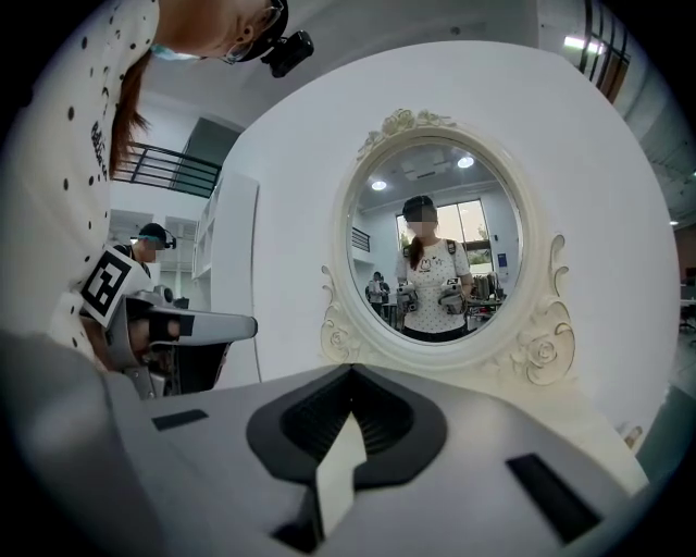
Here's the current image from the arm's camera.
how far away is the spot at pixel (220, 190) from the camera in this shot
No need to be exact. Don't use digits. Seventy-eight centimetres
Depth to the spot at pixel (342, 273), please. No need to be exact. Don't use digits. Forty-six centimetres
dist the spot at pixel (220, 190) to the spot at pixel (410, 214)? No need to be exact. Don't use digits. One hundred nine centimetres
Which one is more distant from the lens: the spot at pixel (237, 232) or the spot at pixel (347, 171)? The spot at pixel (237, 232)
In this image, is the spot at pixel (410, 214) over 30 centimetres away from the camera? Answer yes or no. Yes
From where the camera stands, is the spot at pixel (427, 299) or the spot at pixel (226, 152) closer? The spot at pixel (427, 299)
